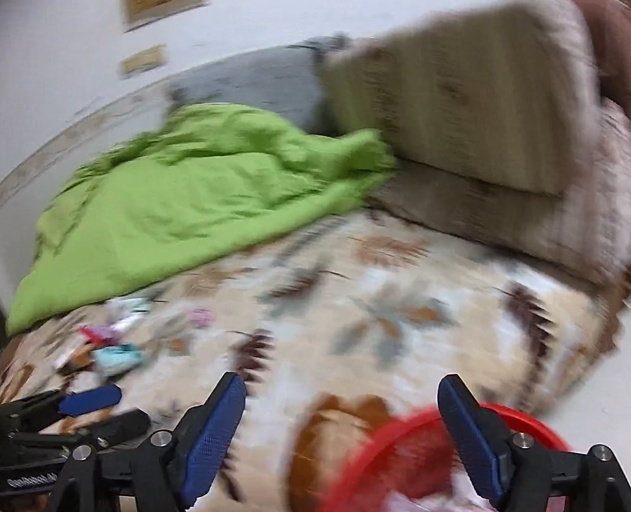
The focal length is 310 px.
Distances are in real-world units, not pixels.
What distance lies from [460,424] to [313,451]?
203 mm

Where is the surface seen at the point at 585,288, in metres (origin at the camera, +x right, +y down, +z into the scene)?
(0.386, 0.033, 0.308)

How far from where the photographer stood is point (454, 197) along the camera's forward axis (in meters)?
0.542

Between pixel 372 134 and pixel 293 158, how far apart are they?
21.1 cm

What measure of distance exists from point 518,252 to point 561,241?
0.306 feet

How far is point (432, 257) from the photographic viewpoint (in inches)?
18.74

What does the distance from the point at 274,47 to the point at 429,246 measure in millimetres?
874

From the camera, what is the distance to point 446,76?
43.9cm

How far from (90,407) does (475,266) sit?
500mm

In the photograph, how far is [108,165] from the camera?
2.526 feet

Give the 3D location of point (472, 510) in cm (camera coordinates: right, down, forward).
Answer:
(12.2, 19.9, 15.3)

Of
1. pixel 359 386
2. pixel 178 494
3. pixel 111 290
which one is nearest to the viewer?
pixel 178 494

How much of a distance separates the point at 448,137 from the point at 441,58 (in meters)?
0.160

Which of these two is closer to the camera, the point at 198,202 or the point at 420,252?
the point at 420,252

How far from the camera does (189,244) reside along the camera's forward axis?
27.68 inches

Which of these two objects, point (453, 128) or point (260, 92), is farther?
point (260, 92)

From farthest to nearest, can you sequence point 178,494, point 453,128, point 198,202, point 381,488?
point 198,202
point 453,128
point 381,488
point 178,494

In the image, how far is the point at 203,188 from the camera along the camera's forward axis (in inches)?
30.87

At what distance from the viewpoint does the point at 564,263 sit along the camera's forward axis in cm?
32.5

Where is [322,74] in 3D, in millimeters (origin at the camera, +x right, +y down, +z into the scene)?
(10, -586, 848)

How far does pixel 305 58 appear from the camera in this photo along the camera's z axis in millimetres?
899

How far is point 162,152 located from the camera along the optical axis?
35.02 inches
